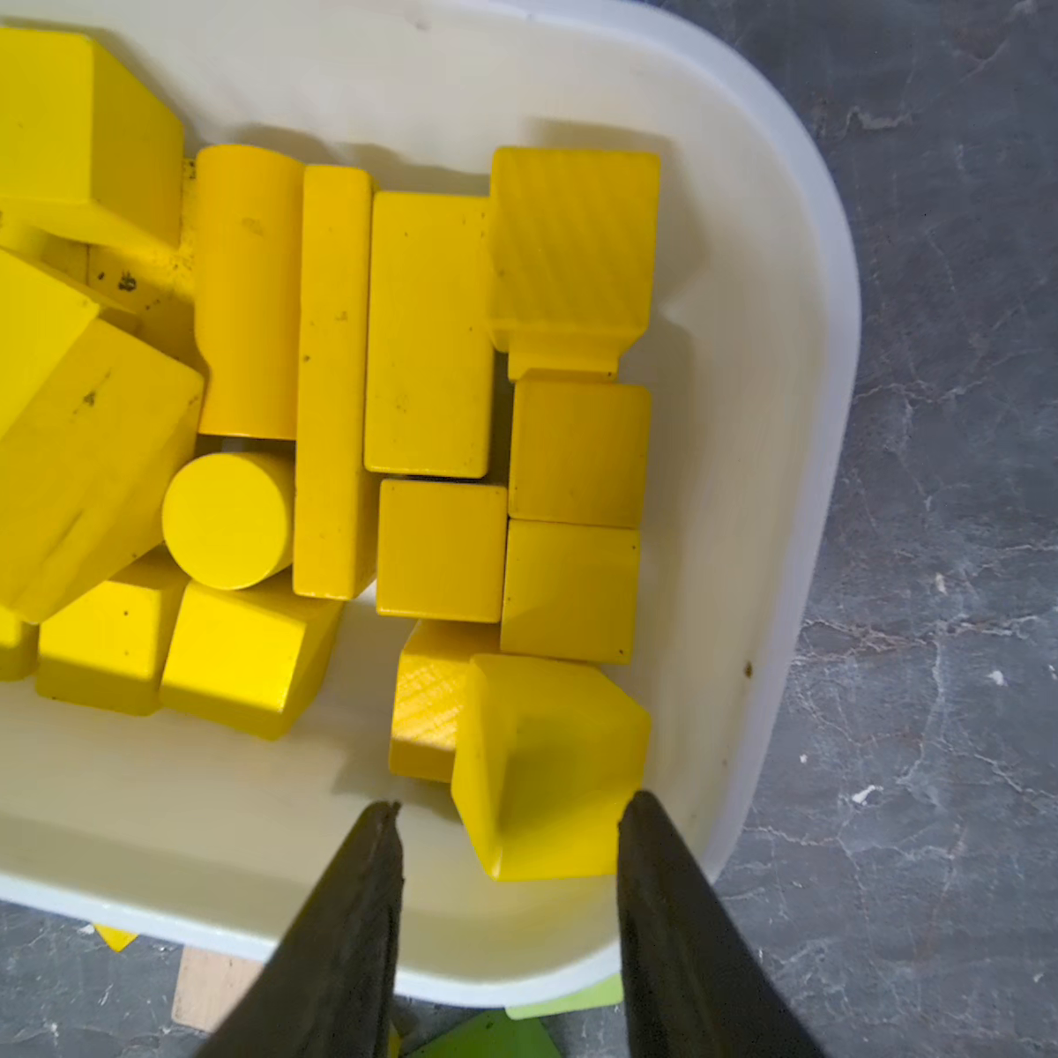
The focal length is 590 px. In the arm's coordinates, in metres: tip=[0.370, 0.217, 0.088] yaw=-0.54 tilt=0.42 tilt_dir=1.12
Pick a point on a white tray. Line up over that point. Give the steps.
White tray: pixel (835, 367)
Going straight down, the gripper lands at: (509, 795)
Offset right in the picture: about 0.053 m
Offset up in the picture: about 0.073 m
Picture right, in the arm's axes = (cos(yaw), sin(yaw)) = (cos(-0.54), sin(-0.54)) = (0.858, -0.514)
Picture up, in the arm's axes = (-sin(yaw), cos(yaw)) = (0.514, 0.858)
Move = offset right * picture right + offset up * picture up = 0.053 * (0.858, -0.514) + 0.073 * (0.514, 0.858) = (0.083, 0.035) m
Target = tip + move = (0.370, 0.217) + (0.083, 0.035) = (0.453, 0.252) m
Length of the move = sqrt(0.083^2 + 0.035^2) = 0.090 m
Lined up before the move (within 0.02 m)? 0.090 >= 0.02, so no
